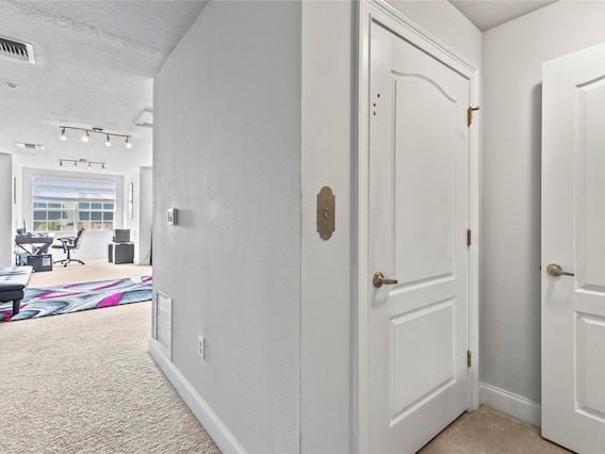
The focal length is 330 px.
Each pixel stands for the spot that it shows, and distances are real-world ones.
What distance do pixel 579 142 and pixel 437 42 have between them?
900 millimetres

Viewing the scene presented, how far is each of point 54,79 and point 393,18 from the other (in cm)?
297

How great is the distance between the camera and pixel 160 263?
2.72 metres

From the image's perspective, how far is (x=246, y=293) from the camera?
1.49 metres

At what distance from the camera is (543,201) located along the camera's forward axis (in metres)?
1.74

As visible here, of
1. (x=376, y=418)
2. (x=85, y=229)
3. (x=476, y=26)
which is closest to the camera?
(x=376, y=418)

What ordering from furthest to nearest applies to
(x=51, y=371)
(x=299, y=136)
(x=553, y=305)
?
(x=51, y=371)
(x=553, y=305)
(x=299, y=136)

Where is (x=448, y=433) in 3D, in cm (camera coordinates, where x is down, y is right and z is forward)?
(114, 81, 177)

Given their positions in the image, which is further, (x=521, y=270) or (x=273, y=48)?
(x=521, y=270)

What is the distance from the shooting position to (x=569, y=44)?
173cm

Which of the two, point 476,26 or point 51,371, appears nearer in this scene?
point 476,26

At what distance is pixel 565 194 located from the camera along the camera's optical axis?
1661 mm

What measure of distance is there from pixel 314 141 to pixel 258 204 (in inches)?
15.1

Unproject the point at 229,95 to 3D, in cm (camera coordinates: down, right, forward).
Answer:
(-66, -36, 165)

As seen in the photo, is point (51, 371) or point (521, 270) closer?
point (521, 270)

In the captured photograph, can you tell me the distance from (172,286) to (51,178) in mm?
8626

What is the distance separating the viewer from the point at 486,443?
168 centimetres

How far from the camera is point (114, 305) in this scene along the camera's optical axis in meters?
4.52

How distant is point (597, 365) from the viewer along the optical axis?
1.55 m

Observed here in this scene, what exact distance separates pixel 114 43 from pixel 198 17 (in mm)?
740

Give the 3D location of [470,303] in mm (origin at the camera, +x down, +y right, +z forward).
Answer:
(465, 1026, 1949)

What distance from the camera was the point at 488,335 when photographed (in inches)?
81.1

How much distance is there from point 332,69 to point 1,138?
20.3 ft
